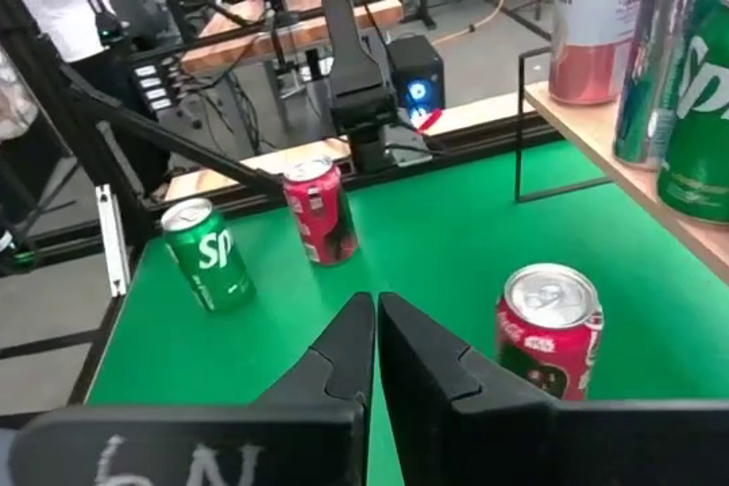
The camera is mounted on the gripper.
depth from camera for the red cola can at <548, 308>
Give it in cm.
27.2
Which is the more distant of the pink-white can at <593, 22> and the green can at <197, 235>?
green can
Edge to edge, how wide is the green can at <197, 235>? Give it in cm.
5.9
How long does the green can at <197, 235> measure from end to end? Give it in cm.
12.7
